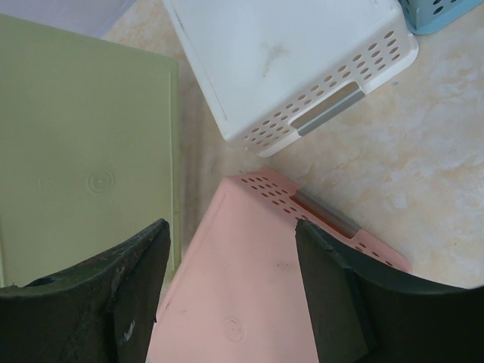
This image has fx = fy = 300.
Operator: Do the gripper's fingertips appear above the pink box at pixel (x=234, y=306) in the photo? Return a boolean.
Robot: True.
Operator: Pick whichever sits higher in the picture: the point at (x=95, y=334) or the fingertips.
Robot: The fingertips.
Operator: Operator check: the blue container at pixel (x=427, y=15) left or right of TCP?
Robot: Right.
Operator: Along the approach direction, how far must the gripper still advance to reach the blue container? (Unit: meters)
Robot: Approx. 0.210 meters.
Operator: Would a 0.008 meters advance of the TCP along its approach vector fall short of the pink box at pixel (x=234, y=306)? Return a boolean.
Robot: True
